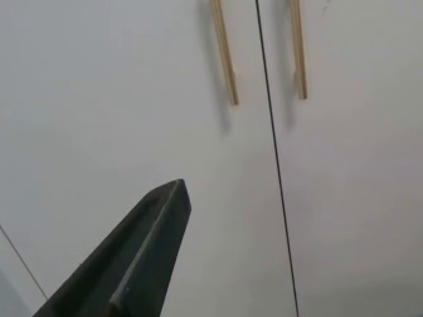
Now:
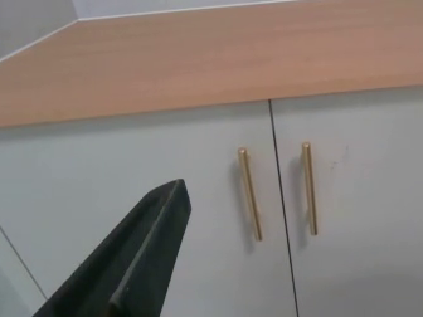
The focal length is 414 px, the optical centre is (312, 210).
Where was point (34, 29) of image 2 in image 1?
out of view
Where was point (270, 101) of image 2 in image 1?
out of view
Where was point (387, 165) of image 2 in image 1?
[391, 7]
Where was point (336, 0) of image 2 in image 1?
out of view
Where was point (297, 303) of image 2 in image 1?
[285, 209]
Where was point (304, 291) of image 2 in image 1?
[292, 191]
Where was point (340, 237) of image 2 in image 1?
[335, 113]
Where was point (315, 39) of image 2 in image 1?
out of view
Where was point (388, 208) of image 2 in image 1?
[392, 72]
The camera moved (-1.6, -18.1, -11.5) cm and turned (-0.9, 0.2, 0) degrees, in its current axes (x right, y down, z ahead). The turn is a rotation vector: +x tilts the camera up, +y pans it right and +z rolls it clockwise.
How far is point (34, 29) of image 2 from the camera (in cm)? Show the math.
In image 1: out of view, so can't triangulate
Depth ≈ 77.5 cm
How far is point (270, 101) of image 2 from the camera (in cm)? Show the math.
In image 1: out of view, so can't triangulate
Depth ≈ 51.9 cm
